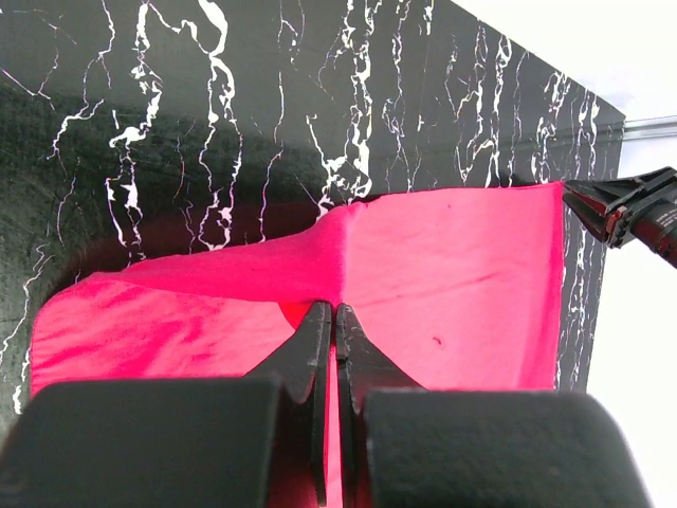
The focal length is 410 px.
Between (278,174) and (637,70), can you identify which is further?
(637,70)

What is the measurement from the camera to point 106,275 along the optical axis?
0.263m

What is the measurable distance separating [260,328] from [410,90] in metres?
0.268

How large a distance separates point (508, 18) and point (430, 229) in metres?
0.249

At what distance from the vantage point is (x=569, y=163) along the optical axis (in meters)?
0.609

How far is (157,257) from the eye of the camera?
283 mm

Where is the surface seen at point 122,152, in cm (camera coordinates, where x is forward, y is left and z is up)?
(26.2, 14.0, 6.7)

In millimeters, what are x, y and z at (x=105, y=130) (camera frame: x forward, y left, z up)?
(255, 147, 80)

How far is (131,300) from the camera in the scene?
0.888ft

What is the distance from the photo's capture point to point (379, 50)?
37.5 centimetres

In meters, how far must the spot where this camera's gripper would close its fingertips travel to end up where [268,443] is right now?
0.114

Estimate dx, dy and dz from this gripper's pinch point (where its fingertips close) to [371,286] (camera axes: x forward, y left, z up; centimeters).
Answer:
(25.3, -3.3, -0.8)

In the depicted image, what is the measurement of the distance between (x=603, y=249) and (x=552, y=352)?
0.222m

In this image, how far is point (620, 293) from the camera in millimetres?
751

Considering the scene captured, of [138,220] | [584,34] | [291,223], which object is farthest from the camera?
[584,34]

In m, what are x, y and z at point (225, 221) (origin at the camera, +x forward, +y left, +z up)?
(0.309, 0.085, 0.027)

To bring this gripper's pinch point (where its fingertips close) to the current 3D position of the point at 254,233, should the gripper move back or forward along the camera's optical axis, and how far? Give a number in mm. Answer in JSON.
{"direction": "forward", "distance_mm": 174}

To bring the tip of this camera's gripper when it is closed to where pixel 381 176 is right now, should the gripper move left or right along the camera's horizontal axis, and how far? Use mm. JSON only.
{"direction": "right", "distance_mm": 41}

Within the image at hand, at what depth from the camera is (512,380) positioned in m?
0.583

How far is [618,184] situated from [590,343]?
32.8 cm

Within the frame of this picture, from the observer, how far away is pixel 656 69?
0.535m

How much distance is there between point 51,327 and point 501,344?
0.504 m

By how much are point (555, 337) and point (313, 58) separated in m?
0.555

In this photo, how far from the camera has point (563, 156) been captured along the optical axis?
1.955 ft

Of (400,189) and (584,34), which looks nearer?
(400,189)

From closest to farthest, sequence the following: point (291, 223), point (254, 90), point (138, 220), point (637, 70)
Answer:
point (138, 220), point (254, 90), point (291, 223), point (637, 70)

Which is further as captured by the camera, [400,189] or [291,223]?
[400,189]
